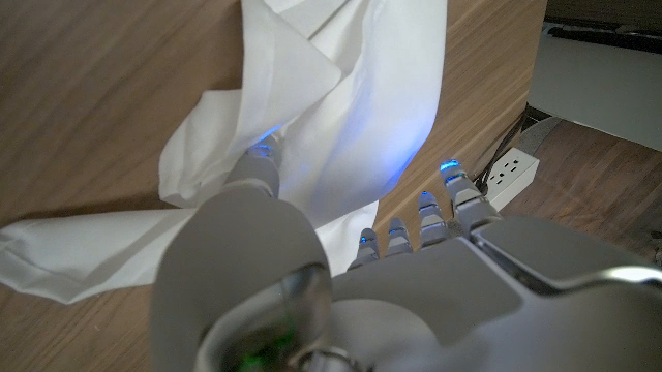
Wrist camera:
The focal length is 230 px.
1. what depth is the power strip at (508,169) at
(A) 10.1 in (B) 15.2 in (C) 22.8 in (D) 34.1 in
(B)
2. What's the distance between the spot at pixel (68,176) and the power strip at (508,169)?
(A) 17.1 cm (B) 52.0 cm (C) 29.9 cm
(B)
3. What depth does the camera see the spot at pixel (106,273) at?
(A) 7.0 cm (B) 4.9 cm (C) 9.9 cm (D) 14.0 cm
(D)
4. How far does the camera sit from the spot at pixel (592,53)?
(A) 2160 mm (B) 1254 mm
(B)
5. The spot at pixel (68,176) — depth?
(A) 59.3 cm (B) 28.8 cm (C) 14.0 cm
(C)
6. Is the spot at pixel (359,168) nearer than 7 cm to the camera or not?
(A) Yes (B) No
(B)
